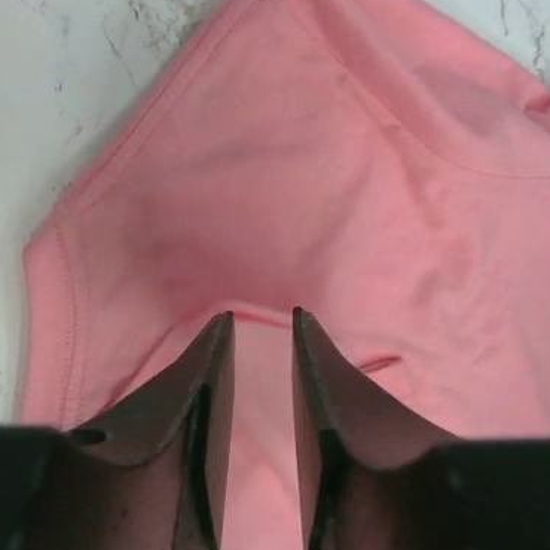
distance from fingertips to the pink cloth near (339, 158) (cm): 11.7
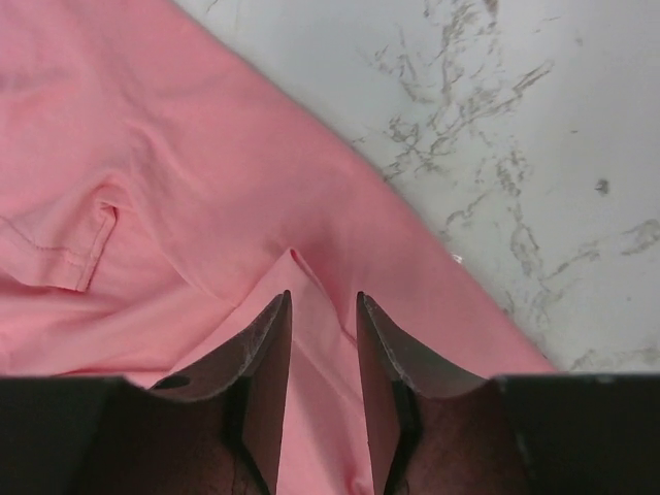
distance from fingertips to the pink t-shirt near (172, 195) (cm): 10.7
